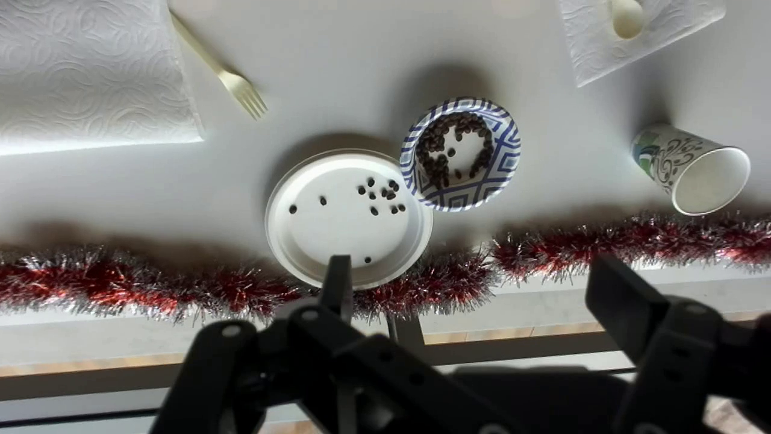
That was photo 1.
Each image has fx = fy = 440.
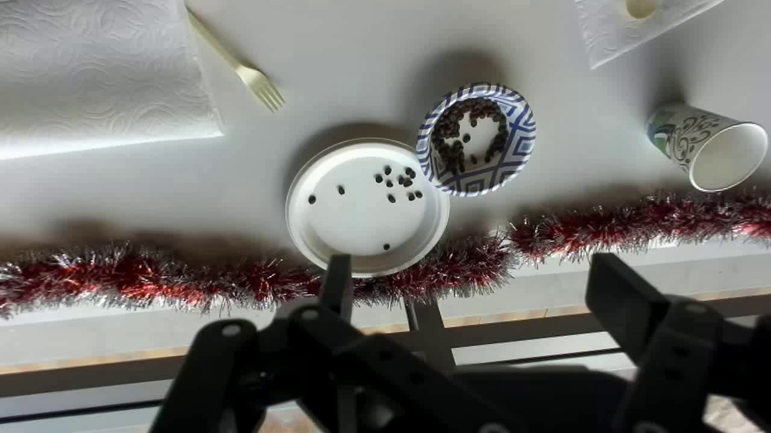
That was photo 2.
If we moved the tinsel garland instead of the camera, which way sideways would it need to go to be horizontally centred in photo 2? Right
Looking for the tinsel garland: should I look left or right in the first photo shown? Right
